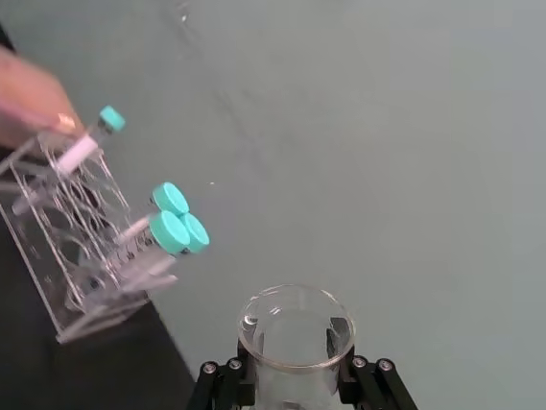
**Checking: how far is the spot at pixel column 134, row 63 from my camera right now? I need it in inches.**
31.3 in.

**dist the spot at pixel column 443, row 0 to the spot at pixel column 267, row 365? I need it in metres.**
0.721 m.

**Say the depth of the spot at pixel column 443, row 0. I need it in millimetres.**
645 mm.

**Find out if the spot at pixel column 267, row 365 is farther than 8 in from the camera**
Nope.

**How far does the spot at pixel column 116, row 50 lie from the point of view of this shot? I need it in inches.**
31.9 in.

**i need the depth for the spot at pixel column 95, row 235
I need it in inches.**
13.6 in.

